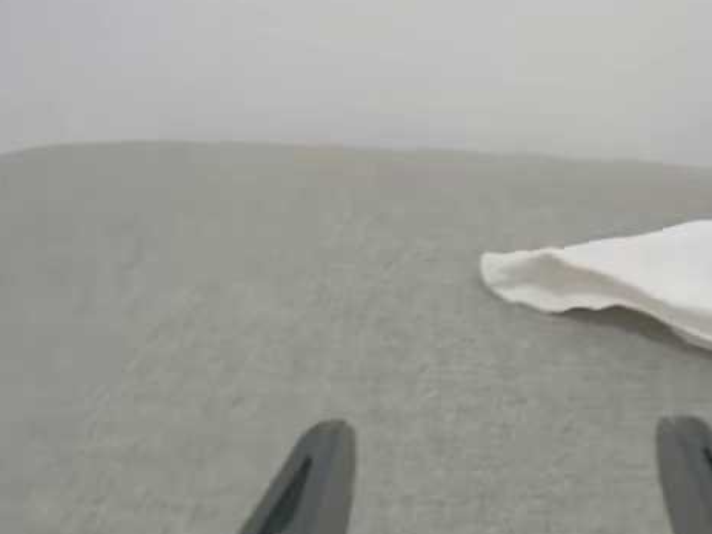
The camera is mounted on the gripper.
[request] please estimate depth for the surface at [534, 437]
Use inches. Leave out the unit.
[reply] 8.1
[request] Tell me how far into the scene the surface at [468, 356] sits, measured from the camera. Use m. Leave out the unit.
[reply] 0.239
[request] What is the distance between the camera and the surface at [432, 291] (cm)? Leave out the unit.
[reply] 27.2
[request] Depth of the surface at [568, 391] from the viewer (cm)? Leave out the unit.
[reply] 21.9
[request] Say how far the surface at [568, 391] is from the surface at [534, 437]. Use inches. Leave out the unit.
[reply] 0.9
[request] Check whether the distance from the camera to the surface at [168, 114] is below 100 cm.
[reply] Yes
